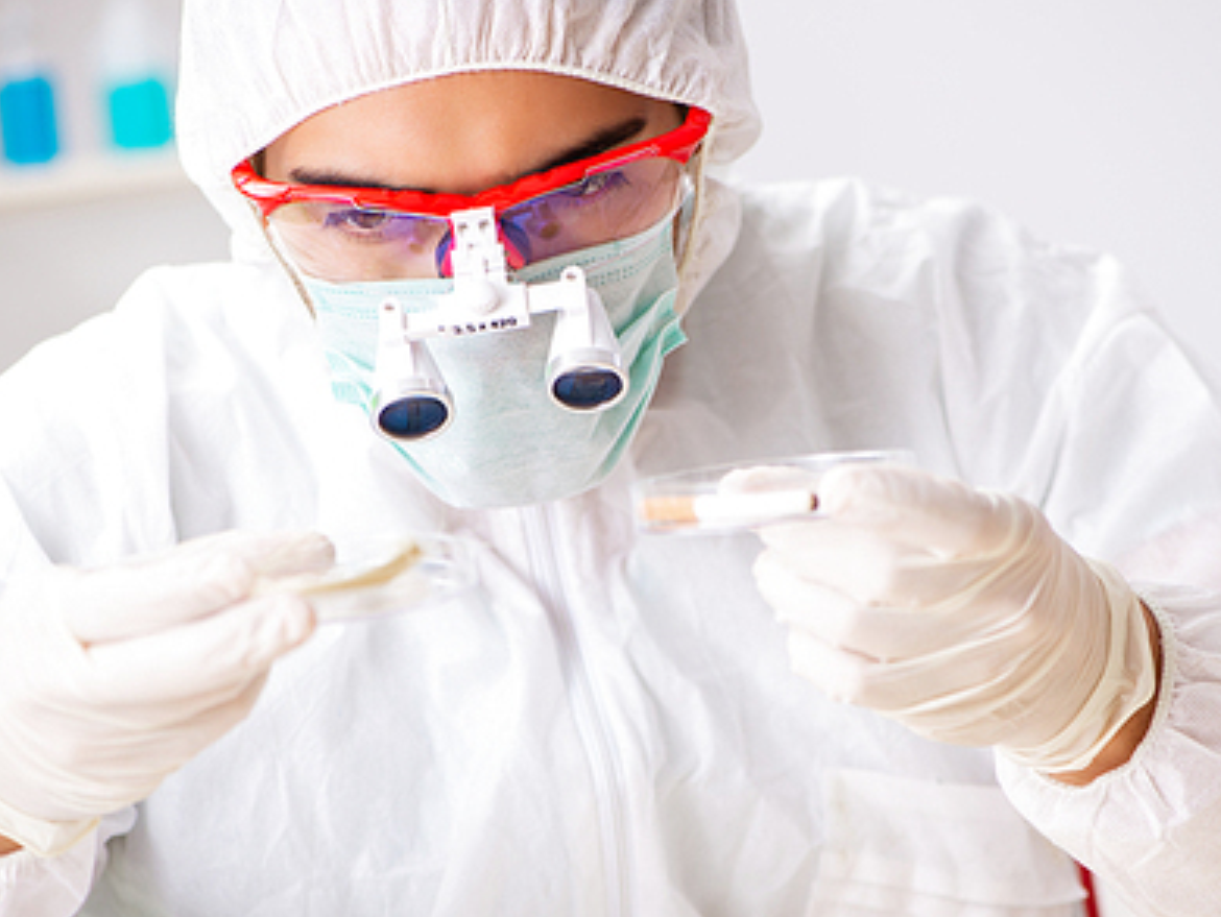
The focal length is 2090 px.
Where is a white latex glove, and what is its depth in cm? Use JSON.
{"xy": [108, 680], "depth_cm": 62.8}
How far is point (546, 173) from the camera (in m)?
0.702
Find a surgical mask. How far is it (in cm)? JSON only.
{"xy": [515, 373], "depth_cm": 72.2}
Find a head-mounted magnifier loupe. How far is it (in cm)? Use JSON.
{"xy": [493, 314], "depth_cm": 68.9}
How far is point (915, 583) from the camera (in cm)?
64.0
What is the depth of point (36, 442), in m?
0.791
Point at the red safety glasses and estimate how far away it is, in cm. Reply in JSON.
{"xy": [515, 204], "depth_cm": 69.6}
